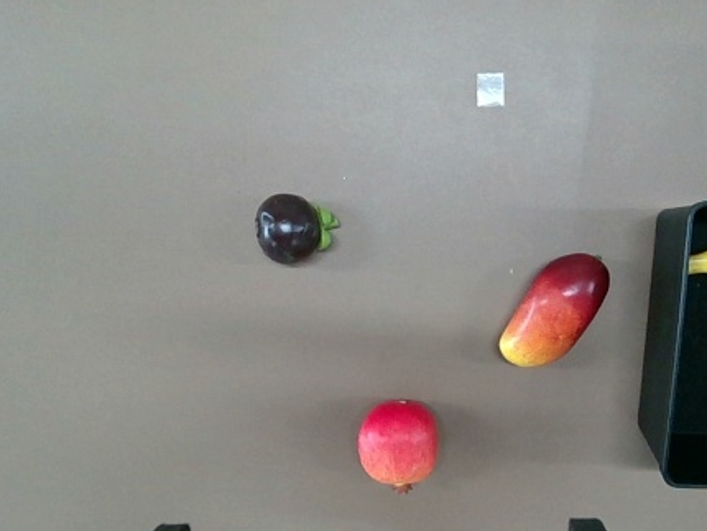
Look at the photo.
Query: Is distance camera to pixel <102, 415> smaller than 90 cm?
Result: yes
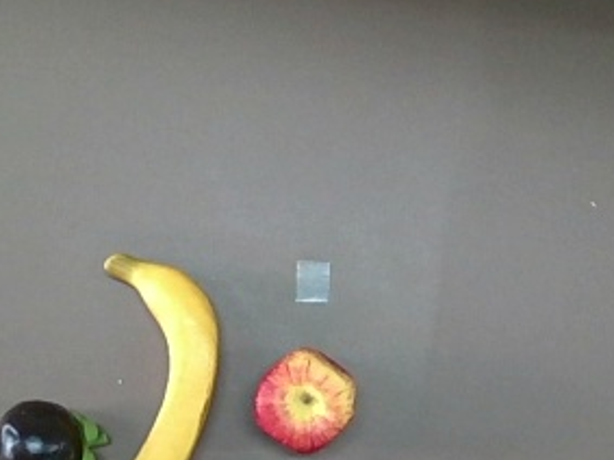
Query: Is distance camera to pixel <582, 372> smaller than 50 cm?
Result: no
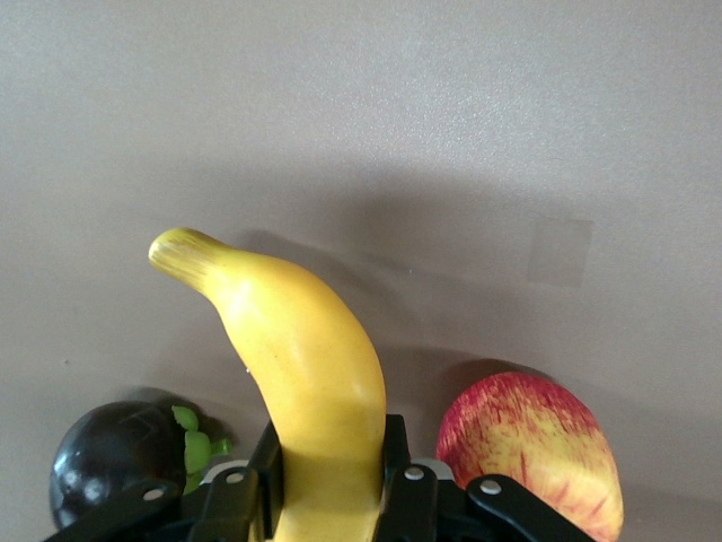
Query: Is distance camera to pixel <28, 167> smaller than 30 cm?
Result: yes
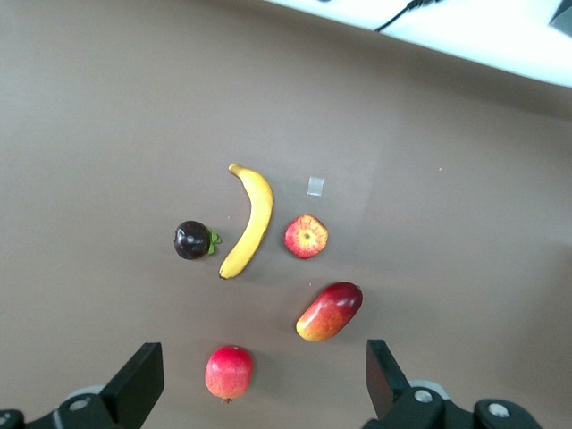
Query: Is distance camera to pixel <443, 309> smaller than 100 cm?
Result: yes
